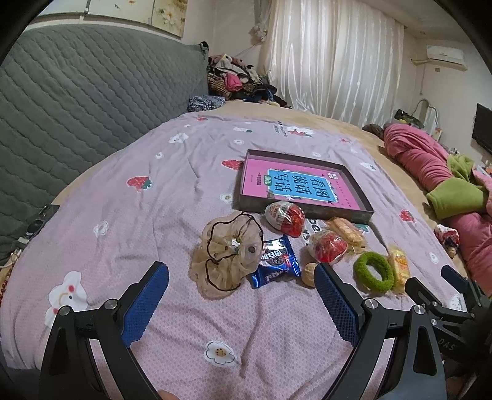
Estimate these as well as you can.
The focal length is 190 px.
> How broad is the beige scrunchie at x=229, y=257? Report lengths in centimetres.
approximately 8.0 centimetres
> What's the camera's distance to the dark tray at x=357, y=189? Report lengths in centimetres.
approximately 44.2 centimetres
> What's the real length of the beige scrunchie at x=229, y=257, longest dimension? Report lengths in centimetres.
approximately 12.0 centimetres
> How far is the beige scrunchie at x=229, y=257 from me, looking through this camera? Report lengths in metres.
approximately 0.232 metres
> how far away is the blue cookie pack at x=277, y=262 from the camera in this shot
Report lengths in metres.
approximately 0.254 metres
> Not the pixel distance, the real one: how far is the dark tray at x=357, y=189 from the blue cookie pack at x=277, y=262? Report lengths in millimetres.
approximately 344 millimetres
